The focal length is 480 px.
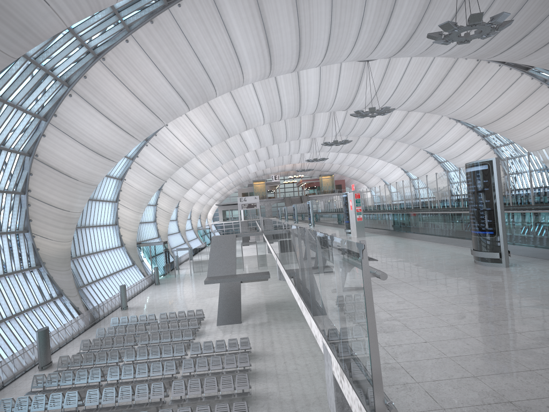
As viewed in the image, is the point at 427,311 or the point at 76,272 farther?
the point at 76,272

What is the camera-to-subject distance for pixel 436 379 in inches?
133

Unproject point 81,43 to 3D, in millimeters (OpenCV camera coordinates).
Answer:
(-9230, -7766, 22768)

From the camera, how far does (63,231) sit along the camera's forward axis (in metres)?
30.8

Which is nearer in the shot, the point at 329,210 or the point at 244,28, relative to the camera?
the point at 244,28

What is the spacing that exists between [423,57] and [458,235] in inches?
1388

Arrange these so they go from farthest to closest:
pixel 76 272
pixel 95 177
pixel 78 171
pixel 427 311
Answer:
pixel 76 272 > pixel 95 177 > pixel 78 171 > pixel 427 311

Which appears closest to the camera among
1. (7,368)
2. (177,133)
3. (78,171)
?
(7,368)

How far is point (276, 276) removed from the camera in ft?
153

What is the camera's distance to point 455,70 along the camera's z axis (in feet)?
147

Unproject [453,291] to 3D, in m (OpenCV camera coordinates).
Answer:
(2.42, 1.16, 6.44)

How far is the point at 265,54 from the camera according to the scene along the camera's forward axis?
98.0ft

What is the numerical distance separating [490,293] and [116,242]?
4437 cm

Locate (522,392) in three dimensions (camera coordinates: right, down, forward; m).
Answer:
(1.57, 1.19, 3.02)

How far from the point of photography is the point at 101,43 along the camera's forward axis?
24365 mm

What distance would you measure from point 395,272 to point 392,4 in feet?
77.6

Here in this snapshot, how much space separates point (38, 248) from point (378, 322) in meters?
28.7

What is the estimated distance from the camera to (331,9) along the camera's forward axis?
2740 centimetres

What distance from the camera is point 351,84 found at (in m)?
46.1

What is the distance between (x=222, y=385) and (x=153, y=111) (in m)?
19.3

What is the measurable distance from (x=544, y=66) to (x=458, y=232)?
3085 cm

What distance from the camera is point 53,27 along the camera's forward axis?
1603 centimetres

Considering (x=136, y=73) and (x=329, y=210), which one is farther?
(x=329, y=210)
